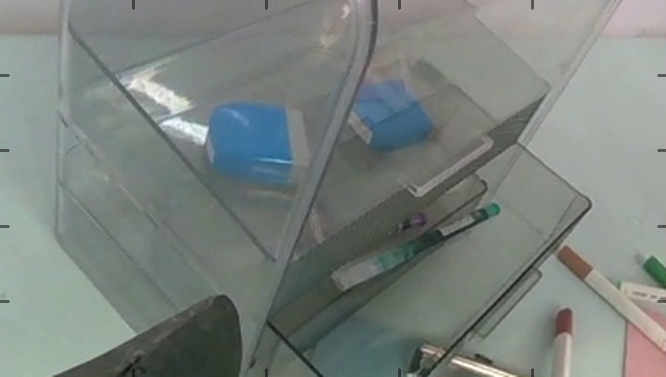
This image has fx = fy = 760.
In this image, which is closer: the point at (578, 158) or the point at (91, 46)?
point at (91, 46)
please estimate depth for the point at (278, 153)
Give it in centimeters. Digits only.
29.5
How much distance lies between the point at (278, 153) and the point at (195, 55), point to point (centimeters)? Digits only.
5.3
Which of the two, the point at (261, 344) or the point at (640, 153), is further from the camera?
point at (640, 153)
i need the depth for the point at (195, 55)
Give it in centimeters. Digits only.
31.0
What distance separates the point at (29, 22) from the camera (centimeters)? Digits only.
61.7
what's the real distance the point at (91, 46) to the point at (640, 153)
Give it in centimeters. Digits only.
55.2
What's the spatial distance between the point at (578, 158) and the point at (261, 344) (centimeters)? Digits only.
42.5
